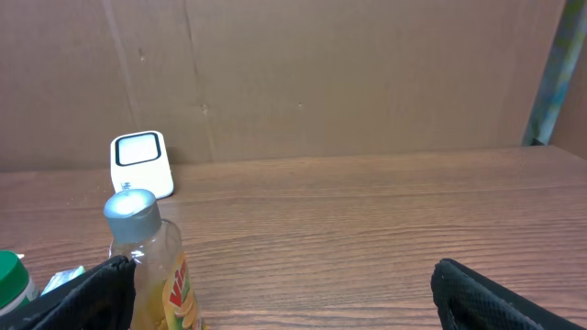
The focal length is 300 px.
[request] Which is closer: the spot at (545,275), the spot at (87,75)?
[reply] The spot at (545,275).
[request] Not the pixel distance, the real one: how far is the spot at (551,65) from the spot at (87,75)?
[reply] 88.3 centimetres.
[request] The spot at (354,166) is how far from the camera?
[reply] 58.8 centimetres.
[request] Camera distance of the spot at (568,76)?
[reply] 56.4 centimetres.
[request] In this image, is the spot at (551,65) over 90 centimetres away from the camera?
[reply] No.
